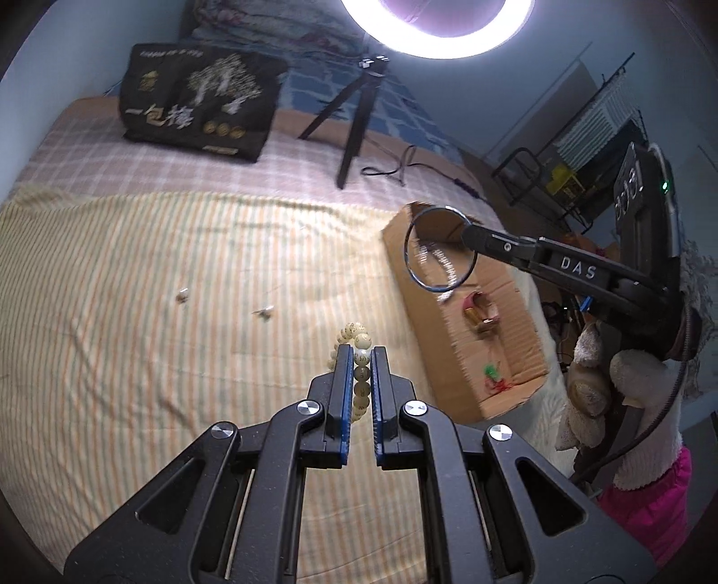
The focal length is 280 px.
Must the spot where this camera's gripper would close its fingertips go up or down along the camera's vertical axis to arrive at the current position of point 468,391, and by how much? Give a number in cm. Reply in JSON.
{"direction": "down", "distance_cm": 6.5}

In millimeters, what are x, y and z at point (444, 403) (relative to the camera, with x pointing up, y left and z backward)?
(-126, -89, -260)

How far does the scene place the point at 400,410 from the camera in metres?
0.075

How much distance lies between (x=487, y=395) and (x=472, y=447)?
0.298 metres

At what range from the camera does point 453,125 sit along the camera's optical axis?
1726 mm

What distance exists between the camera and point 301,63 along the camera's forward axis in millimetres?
701

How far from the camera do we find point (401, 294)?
33.0 centimetres

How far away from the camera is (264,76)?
0.253m

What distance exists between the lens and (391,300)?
32.0 centimetres

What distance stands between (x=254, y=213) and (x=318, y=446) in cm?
28.4

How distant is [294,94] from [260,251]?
50.2cm

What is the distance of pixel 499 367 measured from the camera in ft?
1.118

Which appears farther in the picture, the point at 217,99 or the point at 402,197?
the point at 402,197

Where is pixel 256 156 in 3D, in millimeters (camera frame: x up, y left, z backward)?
(175, 143, -336)

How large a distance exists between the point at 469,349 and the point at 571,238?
64.42 inches

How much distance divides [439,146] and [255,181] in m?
0.635

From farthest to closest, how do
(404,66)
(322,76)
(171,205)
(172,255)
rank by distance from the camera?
(404,66)
(322,76)
(171,205)
(172,255)

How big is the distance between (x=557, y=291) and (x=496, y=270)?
1502mm

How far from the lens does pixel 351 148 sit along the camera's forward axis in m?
0.371

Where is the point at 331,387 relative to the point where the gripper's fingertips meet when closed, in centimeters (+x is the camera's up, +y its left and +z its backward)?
(0.0, 0.9, 4.4)

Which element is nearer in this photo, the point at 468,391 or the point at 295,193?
the point at 468,391

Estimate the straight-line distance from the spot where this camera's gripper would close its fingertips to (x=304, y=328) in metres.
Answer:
0.136

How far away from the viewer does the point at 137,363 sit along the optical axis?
16.7 centimetres

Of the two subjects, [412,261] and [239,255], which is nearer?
[239,255]

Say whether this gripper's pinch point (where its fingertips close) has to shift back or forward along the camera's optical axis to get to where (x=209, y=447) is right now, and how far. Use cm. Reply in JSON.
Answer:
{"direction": "back", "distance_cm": 7.8}

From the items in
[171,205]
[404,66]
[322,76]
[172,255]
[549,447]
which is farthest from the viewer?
[404,66]

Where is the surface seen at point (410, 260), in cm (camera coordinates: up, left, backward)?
(2.4, -5.5, -29.4)
